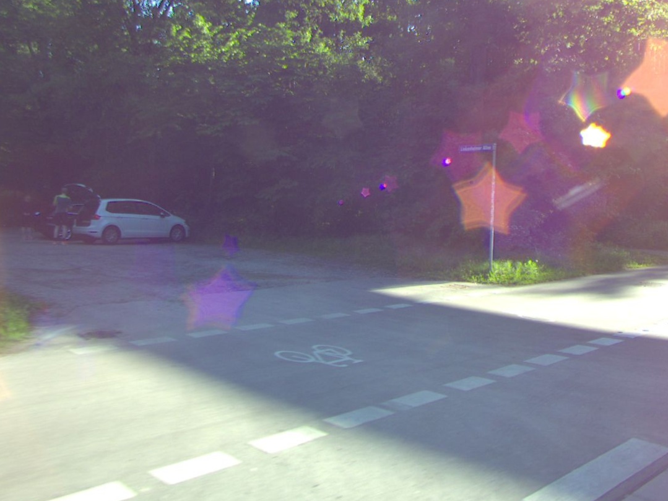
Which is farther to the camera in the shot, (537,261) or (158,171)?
(158,171)

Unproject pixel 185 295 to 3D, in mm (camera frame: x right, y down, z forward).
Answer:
(-2454, 710, 10117)

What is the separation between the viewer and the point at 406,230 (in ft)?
68.1

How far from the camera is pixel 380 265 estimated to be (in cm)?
1490

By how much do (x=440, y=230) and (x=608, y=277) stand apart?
24.1ft

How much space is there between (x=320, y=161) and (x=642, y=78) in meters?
11.2

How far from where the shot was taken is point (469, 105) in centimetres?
1669

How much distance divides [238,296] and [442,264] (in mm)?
5981

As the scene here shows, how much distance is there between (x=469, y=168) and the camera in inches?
744

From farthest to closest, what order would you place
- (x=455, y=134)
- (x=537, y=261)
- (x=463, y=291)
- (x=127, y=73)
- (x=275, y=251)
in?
(x=127, y=73)
(x=275, y=251)
(x=455, y=134)
(x=537, y=261)
(x=463, y=291)

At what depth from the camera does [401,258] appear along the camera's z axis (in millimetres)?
15135

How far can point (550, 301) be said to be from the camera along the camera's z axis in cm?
1045

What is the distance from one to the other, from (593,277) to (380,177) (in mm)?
7024

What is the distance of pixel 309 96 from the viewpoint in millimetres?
23323

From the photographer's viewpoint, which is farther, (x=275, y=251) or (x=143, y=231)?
(x=143, y=231)

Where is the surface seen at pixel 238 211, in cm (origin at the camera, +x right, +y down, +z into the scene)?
(-363, -141, 2310)

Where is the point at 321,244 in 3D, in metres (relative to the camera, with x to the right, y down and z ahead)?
(-0.40, -0.18, 19.02)

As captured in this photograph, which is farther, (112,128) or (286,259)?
(112,128)

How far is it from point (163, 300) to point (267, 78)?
11.1m

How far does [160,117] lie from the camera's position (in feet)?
70.9

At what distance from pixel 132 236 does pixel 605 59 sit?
15965mm

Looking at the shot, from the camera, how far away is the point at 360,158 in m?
20.0

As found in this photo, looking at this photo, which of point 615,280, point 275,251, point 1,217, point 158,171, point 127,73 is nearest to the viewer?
point 615,280
